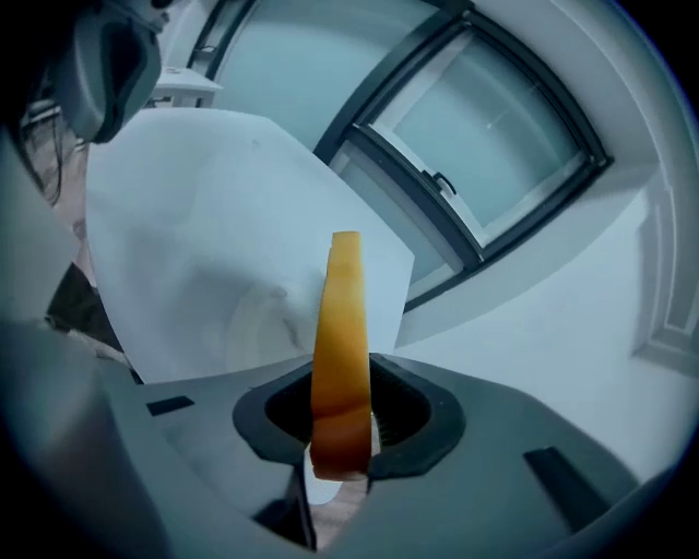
the spot at (x=457, y=337) distance from the bread at (x=340, y=328) - 66.8 cm
sensor-to-spot at (x=360, y=296) distance - 9.5 cm
camera depth of the spot at (x=382, y=276) - 33.7 cm
